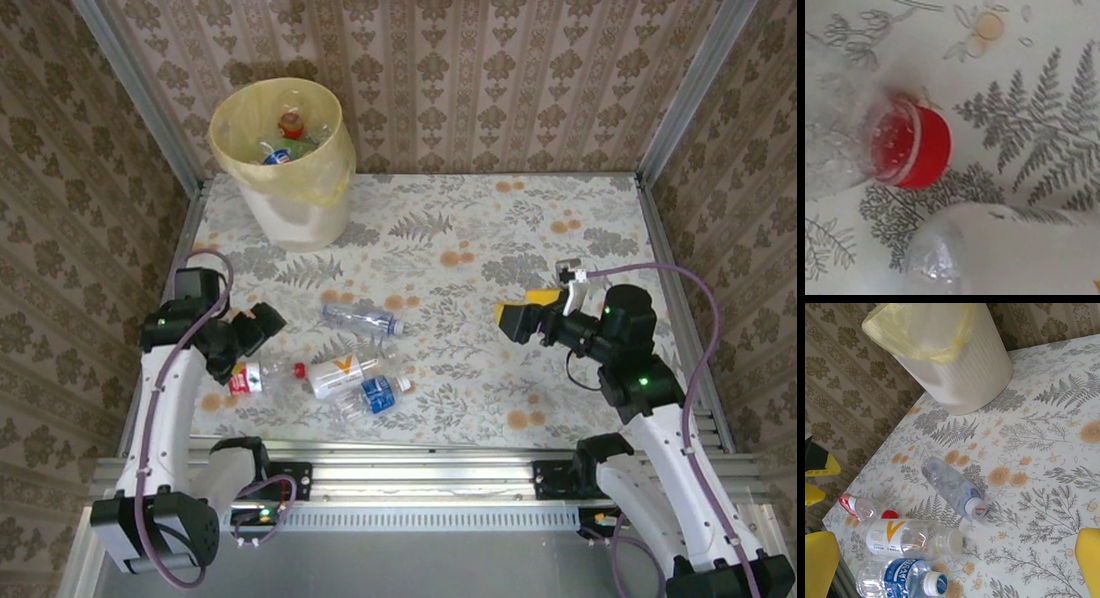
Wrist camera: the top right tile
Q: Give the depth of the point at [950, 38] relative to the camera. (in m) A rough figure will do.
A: 0.24m
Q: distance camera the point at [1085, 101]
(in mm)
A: 275mm
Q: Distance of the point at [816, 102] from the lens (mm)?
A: 225mm
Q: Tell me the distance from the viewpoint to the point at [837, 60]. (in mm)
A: 223mm
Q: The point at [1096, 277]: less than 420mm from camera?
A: yes
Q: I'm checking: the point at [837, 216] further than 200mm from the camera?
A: yes
